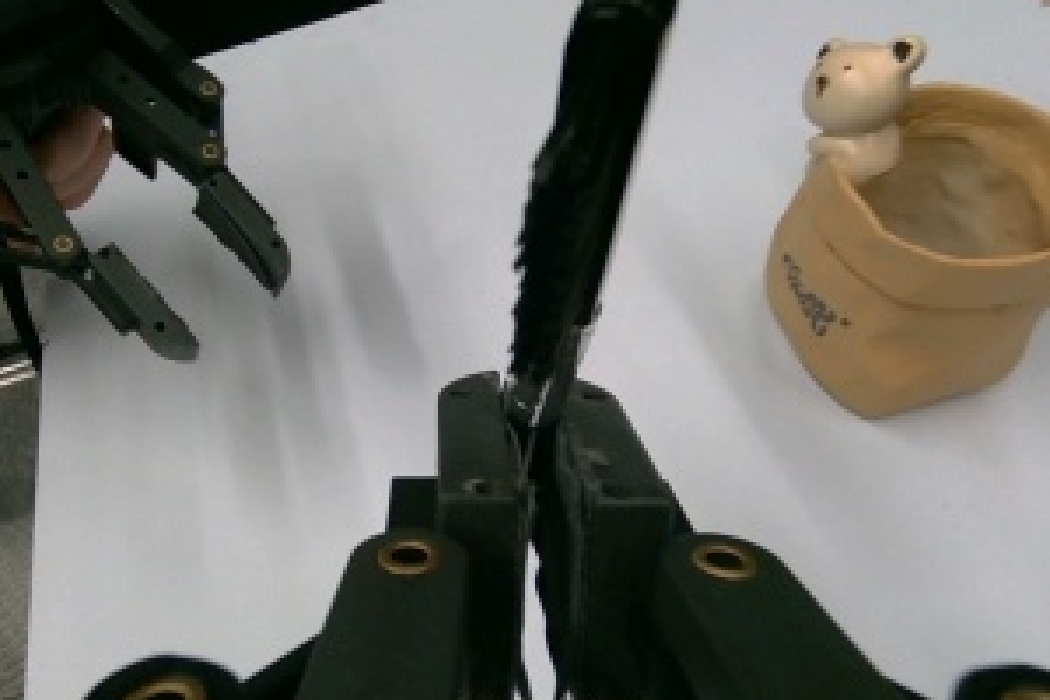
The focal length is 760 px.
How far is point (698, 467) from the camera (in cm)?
25.4
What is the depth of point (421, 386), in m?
0.30
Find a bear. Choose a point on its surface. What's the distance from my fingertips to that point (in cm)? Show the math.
Where the fingertips would meet: at (503, 436), depth ≈ 11.2 cm
Bear: at (855, 96), depth ≈ 20.7 cm
Forward = object depth - fingertip depth = 20.7 - 11.2 = 9.5 cm
Right of the fingertips ≈ 10.4 cm
Down from the fingertips ≈ -8.6 cm
Distance = sqrt(forward^2 + right^2 + down^2) = sqrt(9.5^2 + 10.4^2 + (-8.6)^2) = 16.5 cm
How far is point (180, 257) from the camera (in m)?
0.37
